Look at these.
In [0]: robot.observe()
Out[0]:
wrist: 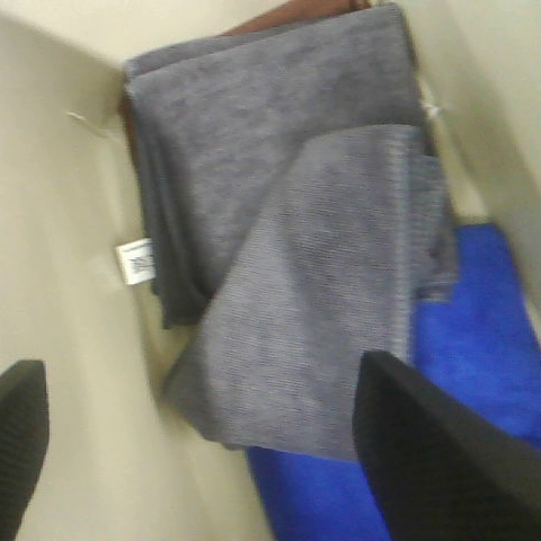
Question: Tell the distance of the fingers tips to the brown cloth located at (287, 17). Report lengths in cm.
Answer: around 29.9 cm

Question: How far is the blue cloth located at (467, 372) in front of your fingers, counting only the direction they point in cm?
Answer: around 15.9 cm

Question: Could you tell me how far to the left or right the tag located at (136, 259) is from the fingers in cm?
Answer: left: 3.4 cm

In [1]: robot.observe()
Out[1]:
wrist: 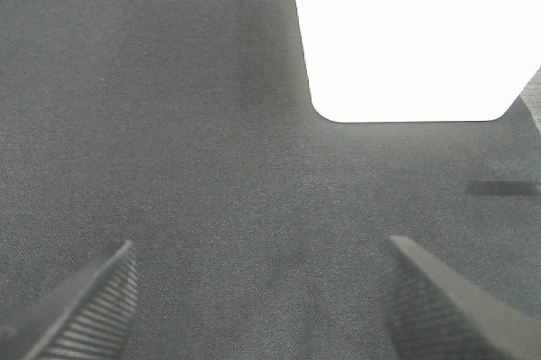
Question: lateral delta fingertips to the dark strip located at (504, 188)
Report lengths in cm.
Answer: right: 24.1 cm

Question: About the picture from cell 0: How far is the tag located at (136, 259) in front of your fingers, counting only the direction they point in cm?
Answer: around 23.9 cm

